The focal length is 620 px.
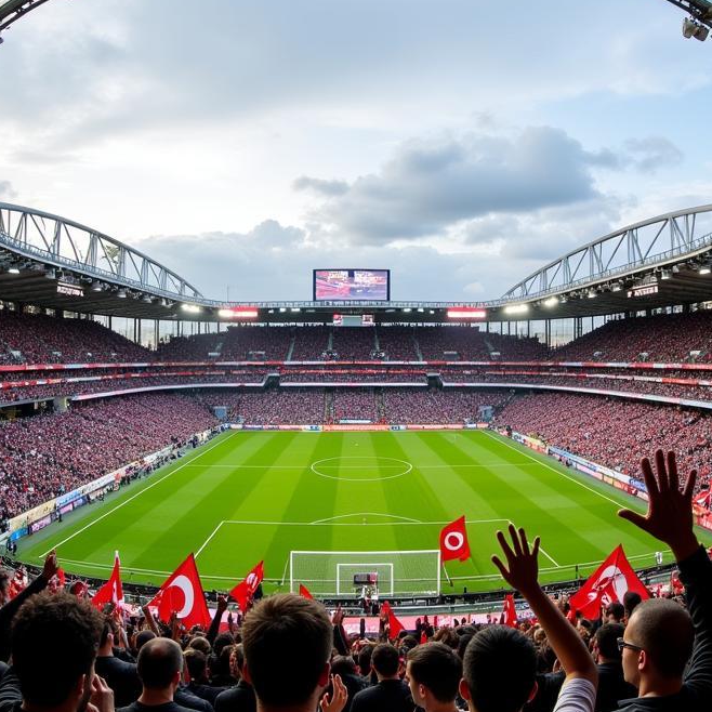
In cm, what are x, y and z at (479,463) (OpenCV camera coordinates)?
(952, 837, 4729)

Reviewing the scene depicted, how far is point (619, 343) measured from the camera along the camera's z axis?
64688 millimetres

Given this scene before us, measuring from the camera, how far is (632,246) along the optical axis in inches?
2609

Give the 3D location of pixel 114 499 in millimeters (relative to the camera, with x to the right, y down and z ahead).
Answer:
(-14350, 8605, 36916)

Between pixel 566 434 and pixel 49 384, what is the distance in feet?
140

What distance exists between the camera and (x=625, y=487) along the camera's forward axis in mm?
37219

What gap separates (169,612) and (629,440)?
39.3 meters

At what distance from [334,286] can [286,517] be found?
160 ft

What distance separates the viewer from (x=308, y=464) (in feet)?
155

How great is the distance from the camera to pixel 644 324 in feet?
211

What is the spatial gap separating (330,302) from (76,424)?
36.7 m

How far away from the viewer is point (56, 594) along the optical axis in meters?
2.50

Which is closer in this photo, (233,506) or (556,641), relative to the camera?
(556,641)

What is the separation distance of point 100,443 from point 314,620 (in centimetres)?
4752

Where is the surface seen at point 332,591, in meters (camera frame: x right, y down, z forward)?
(-0.89, 9.07, 23.47)

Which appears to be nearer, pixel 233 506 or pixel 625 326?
pixel 233 506

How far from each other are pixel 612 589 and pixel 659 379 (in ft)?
137

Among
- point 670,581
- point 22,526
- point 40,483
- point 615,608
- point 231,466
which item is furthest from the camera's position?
point 231,466

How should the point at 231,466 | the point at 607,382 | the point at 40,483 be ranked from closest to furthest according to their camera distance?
the point at 40,483, the point at 231,466, the point at 607,382

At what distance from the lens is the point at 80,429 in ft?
154

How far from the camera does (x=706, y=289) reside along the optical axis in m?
50.6

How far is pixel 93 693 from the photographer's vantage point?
102 inches

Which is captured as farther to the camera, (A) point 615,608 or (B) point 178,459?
(B) point 178,459
